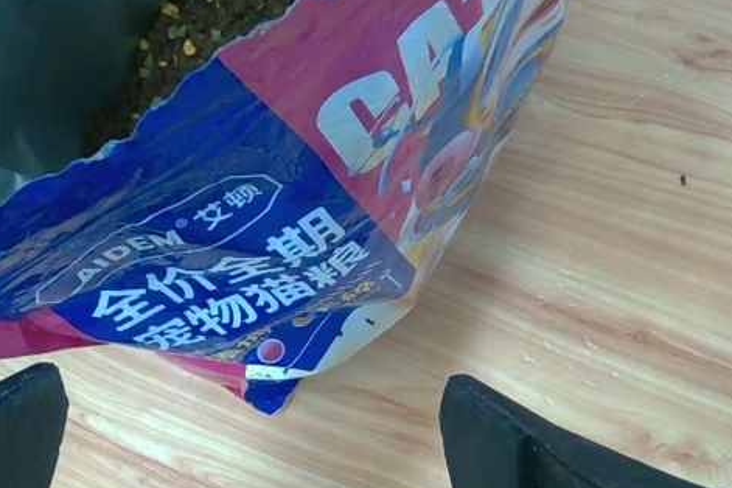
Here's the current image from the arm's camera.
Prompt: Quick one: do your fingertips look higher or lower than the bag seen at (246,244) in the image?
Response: lower

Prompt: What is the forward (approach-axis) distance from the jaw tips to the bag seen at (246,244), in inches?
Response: 1.8 in

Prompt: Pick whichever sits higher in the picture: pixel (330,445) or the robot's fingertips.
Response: the robot's fingertips

